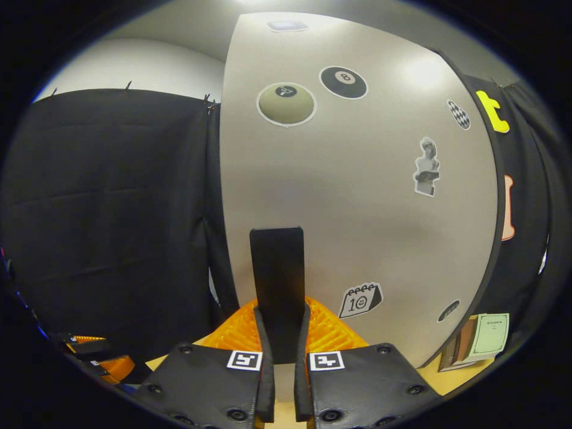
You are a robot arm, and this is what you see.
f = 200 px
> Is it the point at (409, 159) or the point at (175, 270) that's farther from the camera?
The point at (175, 270)
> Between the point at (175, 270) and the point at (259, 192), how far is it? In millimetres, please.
745 millimetres
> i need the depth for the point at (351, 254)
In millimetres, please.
133 millimetres
